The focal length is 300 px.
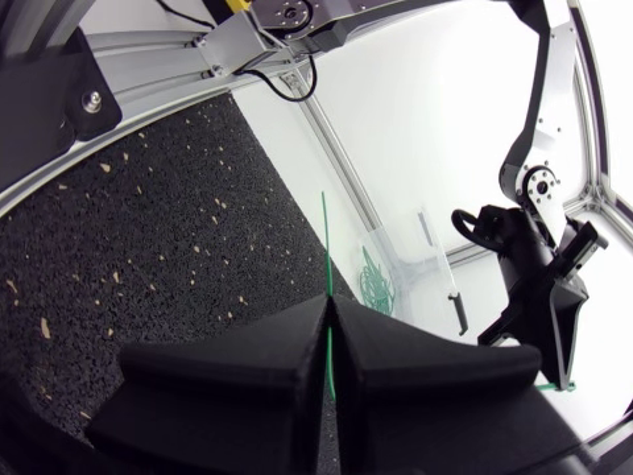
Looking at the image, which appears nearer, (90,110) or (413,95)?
(90,110)

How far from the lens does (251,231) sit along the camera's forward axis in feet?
0.956

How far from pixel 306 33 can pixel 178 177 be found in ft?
0.580

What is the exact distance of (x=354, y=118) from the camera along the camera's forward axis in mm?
707

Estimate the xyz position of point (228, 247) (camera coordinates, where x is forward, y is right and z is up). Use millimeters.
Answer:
(251, -75, -9)

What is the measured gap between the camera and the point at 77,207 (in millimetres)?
129

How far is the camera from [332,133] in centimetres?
70.6

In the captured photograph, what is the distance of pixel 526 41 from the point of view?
0.499 meters

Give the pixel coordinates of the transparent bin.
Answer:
(438, 271)

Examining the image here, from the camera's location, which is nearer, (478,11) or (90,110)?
(90,110)

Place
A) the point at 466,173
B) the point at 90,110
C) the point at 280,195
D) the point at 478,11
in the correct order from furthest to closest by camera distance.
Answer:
1. the point at 466,173
2. the point at 478,11
3. the point at 280,195
4. the point at 90,110

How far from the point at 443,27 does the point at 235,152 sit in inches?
23.84

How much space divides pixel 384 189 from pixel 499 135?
36.1 cm

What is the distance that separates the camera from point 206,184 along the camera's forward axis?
25.0 cm

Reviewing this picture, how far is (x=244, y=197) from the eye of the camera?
11.83 inches

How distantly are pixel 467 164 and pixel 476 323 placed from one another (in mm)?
433

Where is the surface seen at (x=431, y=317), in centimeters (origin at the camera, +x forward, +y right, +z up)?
(54.2, 22.3, -15.8)

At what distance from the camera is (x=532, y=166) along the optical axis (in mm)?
230
